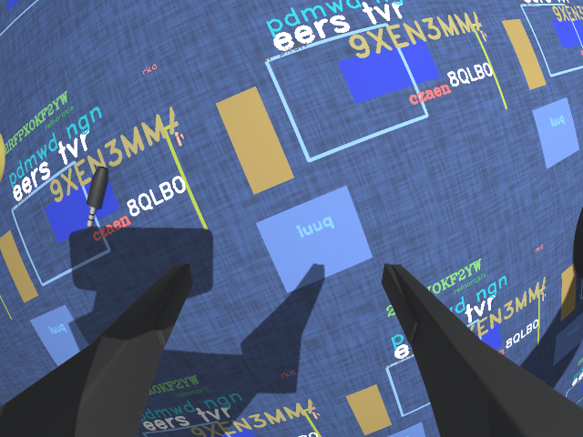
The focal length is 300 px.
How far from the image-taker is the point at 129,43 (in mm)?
143

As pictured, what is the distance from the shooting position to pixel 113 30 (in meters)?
0.141

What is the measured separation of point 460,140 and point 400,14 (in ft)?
0.285

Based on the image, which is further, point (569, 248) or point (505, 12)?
point (569, 248)

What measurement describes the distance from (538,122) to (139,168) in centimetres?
27.1

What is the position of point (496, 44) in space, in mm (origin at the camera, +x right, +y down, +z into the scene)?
(142, -121, 151)

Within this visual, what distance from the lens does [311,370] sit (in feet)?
0.598

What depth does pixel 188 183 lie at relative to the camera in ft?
0.523

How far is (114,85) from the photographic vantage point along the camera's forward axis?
0.147m

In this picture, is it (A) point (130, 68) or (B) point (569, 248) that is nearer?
(A) point (130, 68)

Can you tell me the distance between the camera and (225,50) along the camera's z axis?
5.82 inches

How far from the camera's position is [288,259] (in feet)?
0.554

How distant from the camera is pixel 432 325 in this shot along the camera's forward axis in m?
0.071

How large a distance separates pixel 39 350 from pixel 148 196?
18.1 centimetres

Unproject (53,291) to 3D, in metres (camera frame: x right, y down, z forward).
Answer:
(-0.173, 0.053, 0.167)

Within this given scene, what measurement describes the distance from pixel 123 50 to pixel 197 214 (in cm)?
11.3

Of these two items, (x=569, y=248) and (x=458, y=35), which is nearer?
(x=458, y=35)
